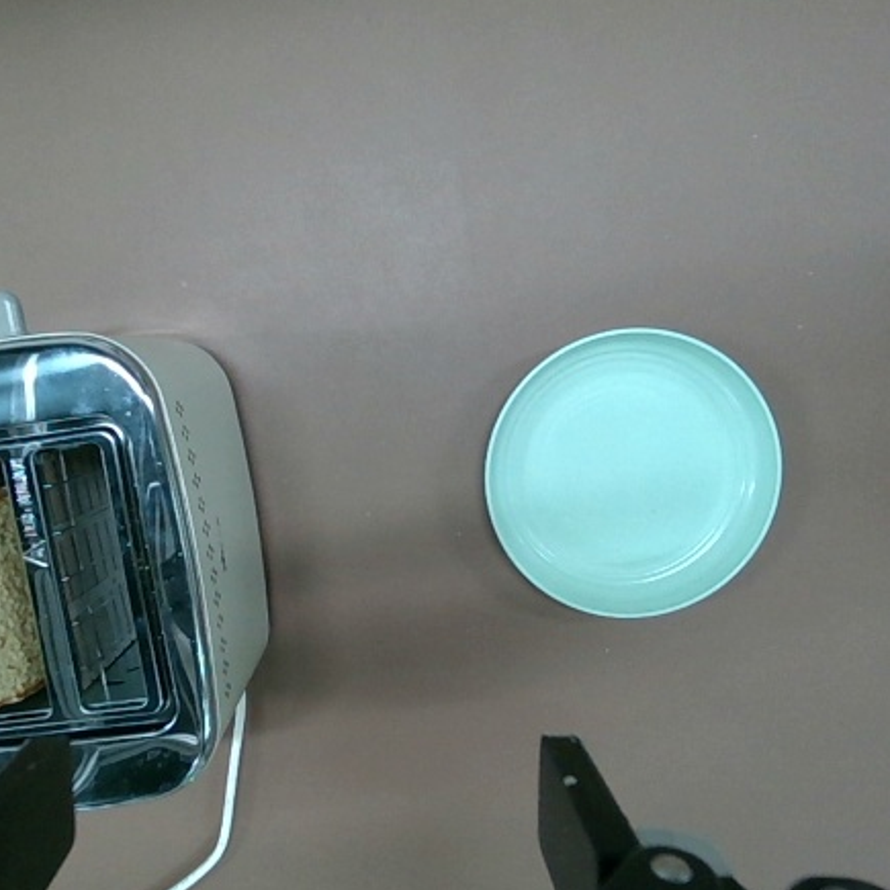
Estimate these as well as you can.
Suppose the image is mirrored so that its left and right trade places. Is the toaster then on the right or left side?
(1) right
(2) left
1
If I pad the canvas so the mint-green plate at [635, 465] ends up centred, which side needs no padding, right or left?
(1) left
(2) right
1
Suppose someone pokes the toaster so it slides left in the picture; does it go toward the centre or away from the centre of the frame?
(1) toward the centre
(2) away from the centre
2
